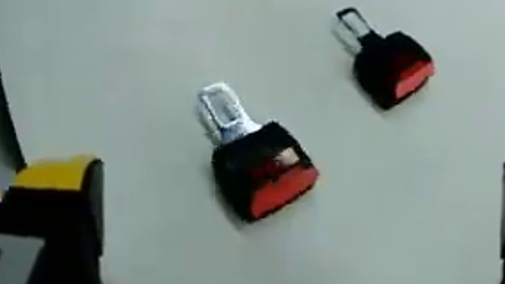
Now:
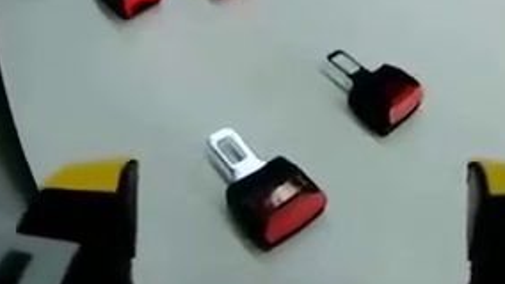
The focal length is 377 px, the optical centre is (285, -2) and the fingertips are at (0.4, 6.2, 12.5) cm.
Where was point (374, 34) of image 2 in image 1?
out of view
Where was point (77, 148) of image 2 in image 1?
[61, 89]
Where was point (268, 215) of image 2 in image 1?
[255, 185]
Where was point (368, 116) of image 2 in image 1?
[373, 85]
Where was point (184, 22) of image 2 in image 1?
out of view
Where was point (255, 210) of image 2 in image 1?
[242, 179]
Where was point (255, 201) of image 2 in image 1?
[243, 169]
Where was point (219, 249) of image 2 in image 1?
[202, 217]
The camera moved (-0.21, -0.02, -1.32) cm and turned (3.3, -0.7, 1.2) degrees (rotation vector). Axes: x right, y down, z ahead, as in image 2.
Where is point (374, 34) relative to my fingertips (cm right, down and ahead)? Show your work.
Same point in image 1: out of view, so can't triangulate
Depth by eye ~ 37.6 cm
Right of the camera ~ 9.1 cm
Down from the camera ~ 3.7 cm
From the fingertips = (right, down, depth) - fingertips = (9.1, 3.7, 37.6) - (0.4, 6.2, 12.5) = (8.7, -2.5, 25.1) cm
If I closed now, would that point be between the fingertips? no
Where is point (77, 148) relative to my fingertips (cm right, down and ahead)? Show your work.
Same point in image 1: (61, 89)
Lens distortion: too large to triangulate
Depth by eye ~ 23.2 cm
Right of the camera ~ -15.4 cm
Down from the camera ~ 11.1 cm
From the fingertips = (right, down, depth) - fingertips = (-15.4, 11.1, 23.2) - (0.4, 6.2, 12.5) = (-15.8, 4.9, 10.7) cm
If I closed now, would that point be between the fingertips? no
